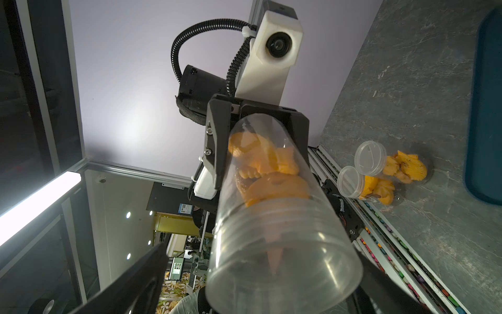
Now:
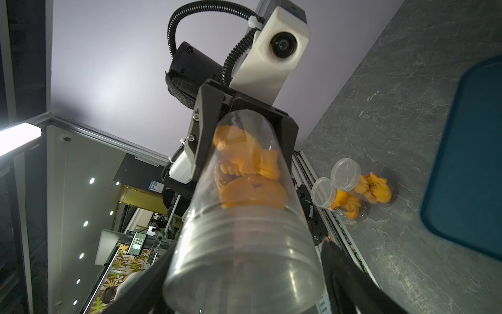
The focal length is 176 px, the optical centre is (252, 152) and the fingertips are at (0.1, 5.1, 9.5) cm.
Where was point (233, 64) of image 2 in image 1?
[235, 75]
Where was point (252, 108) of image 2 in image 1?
[260, 111]
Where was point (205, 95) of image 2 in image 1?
[214, 109]
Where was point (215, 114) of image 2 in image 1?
[226, 124]
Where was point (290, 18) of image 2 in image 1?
[280, 18]
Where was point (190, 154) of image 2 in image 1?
[209, 166]
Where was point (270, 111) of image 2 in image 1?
[278, 110]
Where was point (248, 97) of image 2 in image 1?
[254, 102]
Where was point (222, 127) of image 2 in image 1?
[235, 135]
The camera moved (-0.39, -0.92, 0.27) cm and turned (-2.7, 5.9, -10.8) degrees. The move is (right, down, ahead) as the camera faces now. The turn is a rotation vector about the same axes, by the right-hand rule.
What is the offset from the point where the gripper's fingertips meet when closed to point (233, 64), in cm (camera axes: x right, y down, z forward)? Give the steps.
Same point in image 1: (235, 75)
Lens distortion: small
Corrected for the turn = (235, 75) rotated by (2.7, -5.9, 10.8) degrees = (232, 60)
Parallax in y = 60 - 64 = -4 px, too small to triangulate
Depth by eye ≈ 18.2 cm
Right of the camera ≈ -1.9 cm
Down from the camera ≈ -8.5 cm
Offset = (right, down, depth) - fingertips = (-1.9, -8.5, 18.2) - (0.1, 5.1, 9.5) = (-2.0, -13.6, 8.7) cm
Would closing now pinch that exact spot? no
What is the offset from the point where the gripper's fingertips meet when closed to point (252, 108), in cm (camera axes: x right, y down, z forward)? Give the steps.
Same point in image 1: (260, 111)
Lens distortion: small
Corrected for the turn = (260, 111) rotated by (2.7, -5.9, 10.8) degrees = (250, 103)
Parallax in y = 103 - 108 = -5 px, too small to triangulate
Depth by eye ≈ 17.1 cm
Right of the camera ≈ 0.1 cm
Down from the camera ≈ -4.0 cm
Offset = (right, down, depth) - fingertips = (0.1, -4.0, 17.1) - (0.1, 5.1, 9.5) = (0.0, -9.1, 7.6) cm
Would closing now pinch that exact spot? no
